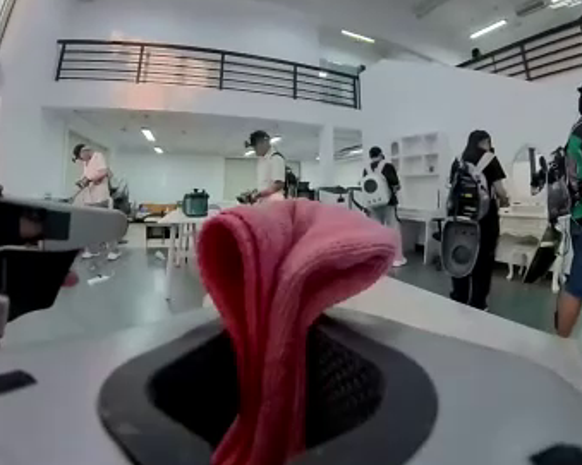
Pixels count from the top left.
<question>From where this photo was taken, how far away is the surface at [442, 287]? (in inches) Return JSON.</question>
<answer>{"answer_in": 104.5}</answer>
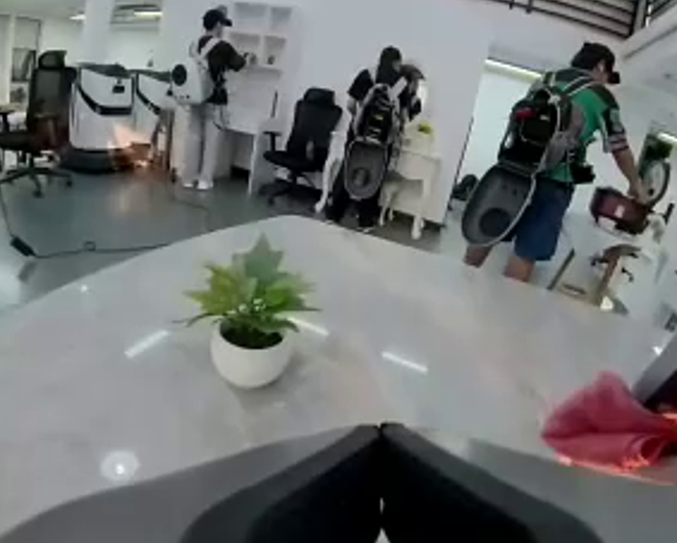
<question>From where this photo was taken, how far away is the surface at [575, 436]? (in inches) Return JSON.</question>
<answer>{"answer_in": 7.6}</answer>
